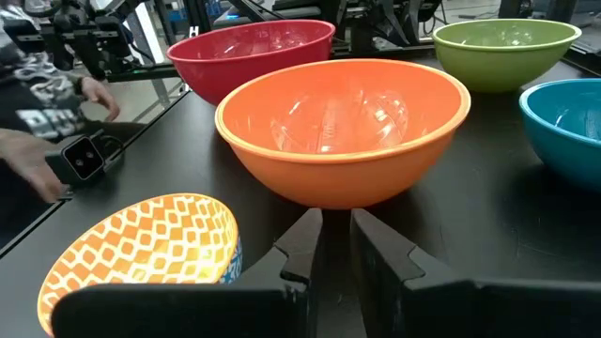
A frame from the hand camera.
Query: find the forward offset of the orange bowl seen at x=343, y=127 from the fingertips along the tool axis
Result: 258 mm
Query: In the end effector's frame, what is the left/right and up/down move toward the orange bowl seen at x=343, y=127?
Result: 38 mm right, 23 mm down
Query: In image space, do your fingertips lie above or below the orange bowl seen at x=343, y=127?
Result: below
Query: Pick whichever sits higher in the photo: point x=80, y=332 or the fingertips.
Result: the fingertips
